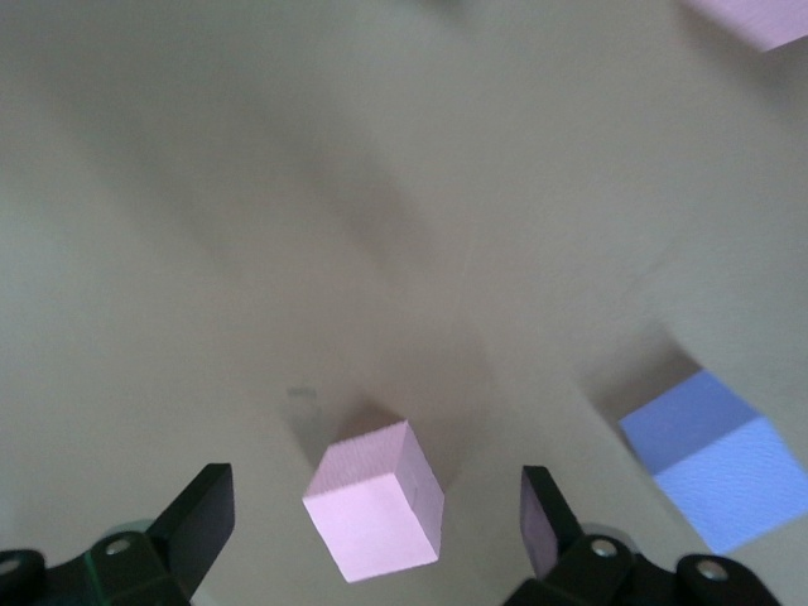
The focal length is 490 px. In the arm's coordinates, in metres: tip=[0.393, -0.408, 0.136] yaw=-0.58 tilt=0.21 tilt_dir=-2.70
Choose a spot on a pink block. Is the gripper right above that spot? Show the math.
Pink block: pixel (374, 495)
Going straight down, the gripper lands at: (417, 346)
Error right in the picture ≈ -0.019 m
Error up in the picture ≈ -0.066 m
Picture right, in the arm's axes = (cos(yaw), sin(yaw)) = (cos(-0.58), sin(-0.58)) = (0.836, -0.548)
Picture up, in the arm's axes = (-sin(yaw), cos(yaw)) = (0.548, 0.836)
Move = error right * picture right + error up * picture up = -0.019 * (0.836, -0.548) + (-0.066) * (0.548, 0.836) = (-0.052, -0.045) m
New position = tip + move = (0.393, -0.408) + (-0.052, -0.045) = (0.341, -0.453) m
Distance to move = sqrt((-0.052)^2 + (-0.045)^2) = 0.069 m
Lined up (within 0.02 m)? 0.069 >= 0.02, so no
